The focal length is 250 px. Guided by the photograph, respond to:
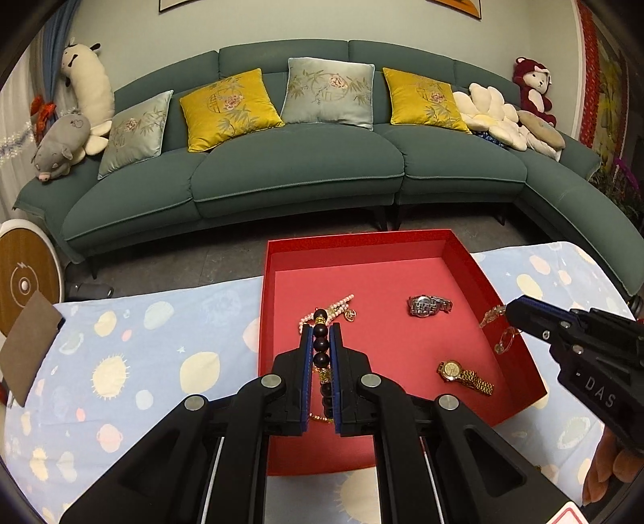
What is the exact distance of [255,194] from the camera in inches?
28.01

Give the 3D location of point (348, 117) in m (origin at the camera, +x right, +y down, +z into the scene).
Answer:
(0.108, -0.671, 0.942)

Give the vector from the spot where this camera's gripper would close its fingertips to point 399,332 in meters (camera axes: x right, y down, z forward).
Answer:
(0.080, 0.030, 0.119)

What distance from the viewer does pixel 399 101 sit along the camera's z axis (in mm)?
952

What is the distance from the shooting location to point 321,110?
3.045ft

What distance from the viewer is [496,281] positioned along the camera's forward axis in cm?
29.4

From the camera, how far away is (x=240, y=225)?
3.624 ft

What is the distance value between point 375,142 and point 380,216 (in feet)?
1.02

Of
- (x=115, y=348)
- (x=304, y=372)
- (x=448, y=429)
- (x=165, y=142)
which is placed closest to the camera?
(x=448, y=429)

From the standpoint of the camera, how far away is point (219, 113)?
836 mm

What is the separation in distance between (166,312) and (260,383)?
264 mm

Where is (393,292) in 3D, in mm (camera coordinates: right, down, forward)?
(82, 26, 289)

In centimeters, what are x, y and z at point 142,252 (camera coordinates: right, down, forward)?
(-90.1, -9.5, 100.3)

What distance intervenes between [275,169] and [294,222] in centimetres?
40.8

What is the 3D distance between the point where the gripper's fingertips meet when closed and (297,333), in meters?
0.13

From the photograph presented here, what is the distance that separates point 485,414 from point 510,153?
47.89 inches

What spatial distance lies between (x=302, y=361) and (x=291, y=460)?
0.14 m

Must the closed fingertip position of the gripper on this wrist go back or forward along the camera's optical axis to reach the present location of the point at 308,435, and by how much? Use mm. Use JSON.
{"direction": "forward", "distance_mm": 45}

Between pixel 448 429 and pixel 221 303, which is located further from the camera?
pixel 221 303

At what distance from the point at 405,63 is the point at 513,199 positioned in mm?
947

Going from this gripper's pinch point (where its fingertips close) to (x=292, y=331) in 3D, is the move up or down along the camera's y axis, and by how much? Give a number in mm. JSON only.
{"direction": "down", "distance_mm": 28}

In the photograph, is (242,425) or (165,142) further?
(165,142)

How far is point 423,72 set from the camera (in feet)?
3.35

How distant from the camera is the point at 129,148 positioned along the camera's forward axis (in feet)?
2.56

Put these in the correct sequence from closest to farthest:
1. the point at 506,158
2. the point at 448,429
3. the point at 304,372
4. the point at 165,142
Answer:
1. the point at 448,429
2. the point at 304,372
3. the point at 506,158
4. the point at 165,142

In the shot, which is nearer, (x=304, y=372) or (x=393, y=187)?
(x=304, y=372)

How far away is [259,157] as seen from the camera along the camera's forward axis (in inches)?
28.35
